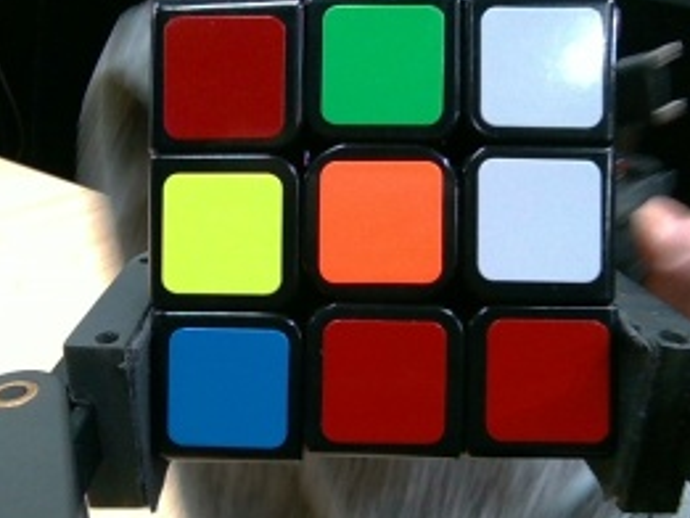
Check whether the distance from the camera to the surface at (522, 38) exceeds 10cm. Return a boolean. false
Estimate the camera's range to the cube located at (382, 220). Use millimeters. ~79mm
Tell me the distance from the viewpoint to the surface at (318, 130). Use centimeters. ~7.8cm
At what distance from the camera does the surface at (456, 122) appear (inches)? ~3.1in
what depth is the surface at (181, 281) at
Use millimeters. ~79mm
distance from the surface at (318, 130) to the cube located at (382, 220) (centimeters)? ~1.5cm
